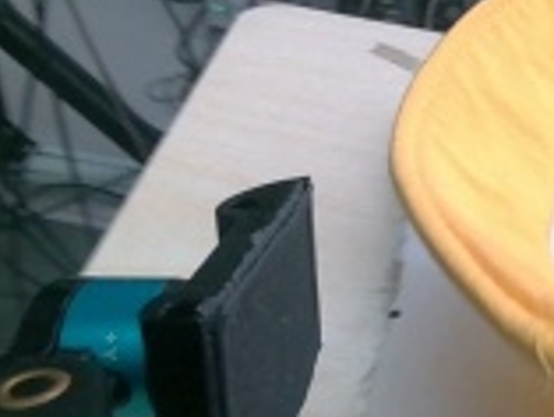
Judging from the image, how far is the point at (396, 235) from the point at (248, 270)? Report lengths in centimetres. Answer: about 19.4 cm
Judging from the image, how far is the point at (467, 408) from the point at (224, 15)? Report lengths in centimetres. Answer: about 143.7 cm
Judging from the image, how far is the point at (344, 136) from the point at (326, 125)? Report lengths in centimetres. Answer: about 0.9 cm
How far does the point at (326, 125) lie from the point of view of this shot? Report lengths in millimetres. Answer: about 318 mm
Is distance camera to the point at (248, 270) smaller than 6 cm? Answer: no
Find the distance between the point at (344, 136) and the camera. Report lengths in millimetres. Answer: about 314 mm
